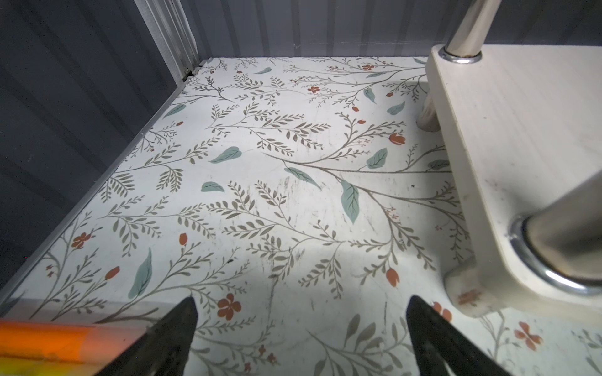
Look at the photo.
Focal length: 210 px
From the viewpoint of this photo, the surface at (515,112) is 5.0 inches away.
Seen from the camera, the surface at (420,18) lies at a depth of 12.4 inches.
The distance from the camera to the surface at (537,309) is 3.0 inches.
